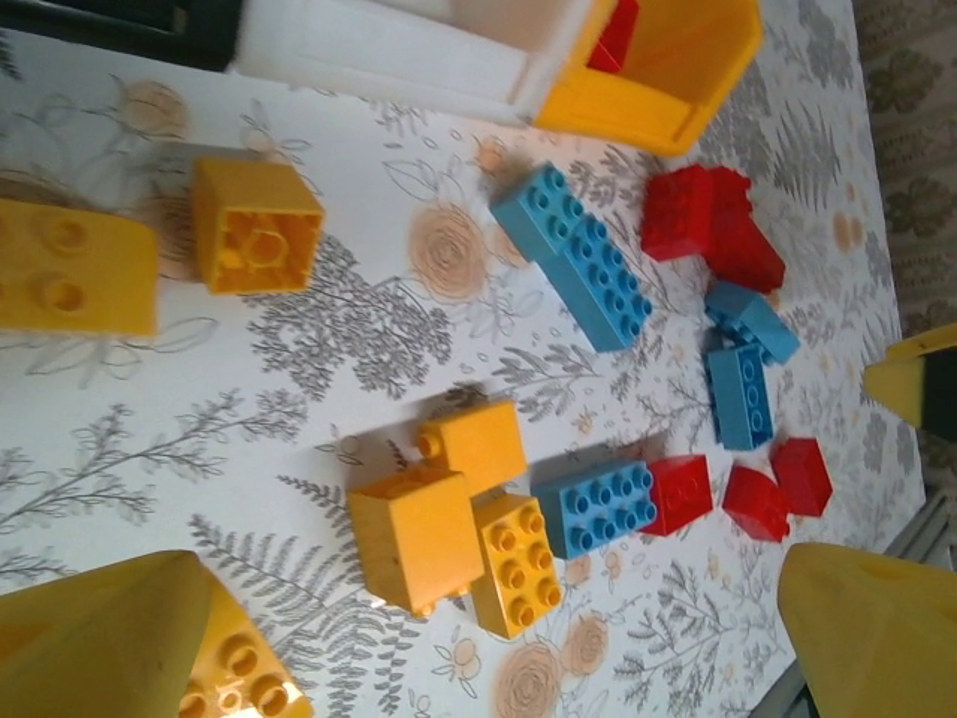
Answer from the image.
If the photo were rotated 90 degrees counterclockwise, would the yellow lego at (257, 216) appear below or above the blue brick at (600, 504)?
Below
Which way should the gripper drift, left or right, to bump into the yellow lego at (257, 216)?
Left
